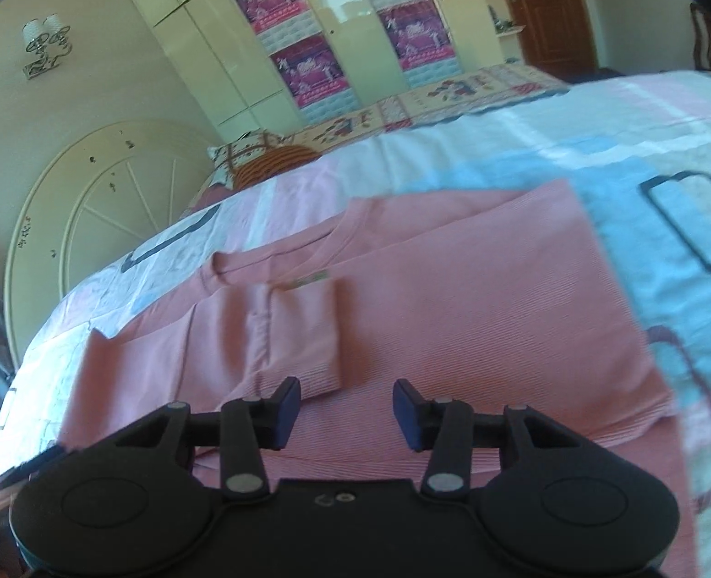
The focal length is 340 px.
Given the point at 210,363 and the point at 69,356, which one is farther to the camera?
the point at 69,356

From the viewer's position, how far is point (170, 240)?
1.657 ft

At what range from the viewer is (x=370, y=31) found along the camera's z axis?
175.5 cm

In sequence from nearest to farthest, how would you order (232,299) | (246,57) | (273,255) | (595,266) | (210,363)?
(595,266)
(210,363)
(232,299)
(273,255)
(246,57)

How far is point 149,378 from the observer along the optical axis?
253 millimetres

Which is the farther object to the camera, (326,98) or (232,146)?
(326,98)

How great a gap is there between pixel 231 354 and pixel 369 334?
0.351 feet

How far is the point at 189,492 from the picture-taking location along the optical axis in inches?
1.88

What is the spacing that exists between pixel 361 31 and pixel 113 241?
6.215ft

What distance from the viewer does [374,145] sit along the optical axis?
0.41 m

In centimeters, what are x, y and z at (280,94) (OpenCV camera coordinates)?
(-50.6, -134.1, 203.1)

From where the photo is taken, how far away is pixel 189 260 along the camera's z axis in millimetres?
418

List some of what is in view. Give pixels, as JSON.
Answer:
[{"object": "patterned bedsheet", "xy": [630, 145]}]

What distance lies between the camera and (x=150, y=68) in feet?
5.08

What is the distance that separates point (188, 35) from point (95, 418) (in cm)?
247.6

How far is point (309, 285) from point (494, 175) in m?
0.19

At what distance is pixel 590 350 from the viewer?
143 millimetres

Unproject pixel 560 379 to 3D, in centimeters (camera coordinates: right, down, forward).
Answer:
(10.1, 4.3, 14.2)
